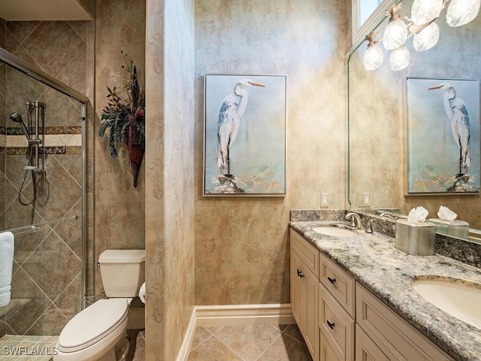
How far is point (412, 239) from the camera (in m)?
0.988
